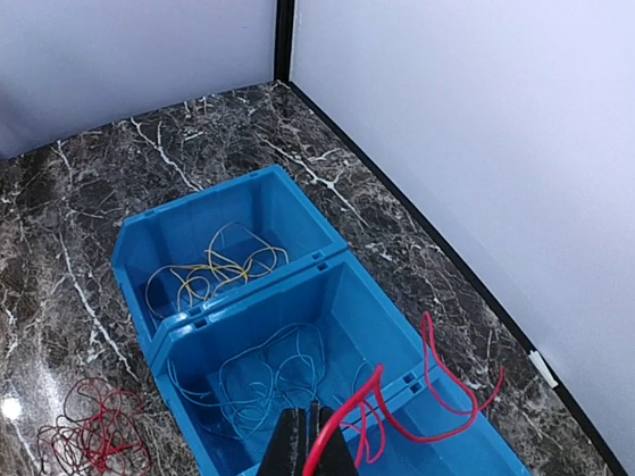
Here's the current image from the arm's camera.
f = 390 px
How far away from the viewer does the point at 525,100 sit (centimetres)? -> 39.8 cm
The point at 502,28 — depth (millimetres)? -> 382 mm
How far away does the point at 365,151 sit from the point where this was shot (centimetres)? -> 72.9 cm
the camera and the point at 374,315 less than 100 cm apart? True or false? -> true
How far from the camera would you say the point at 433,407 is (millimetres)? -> 356 mm
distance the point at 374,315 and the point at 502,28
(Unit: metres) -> 0.365 m
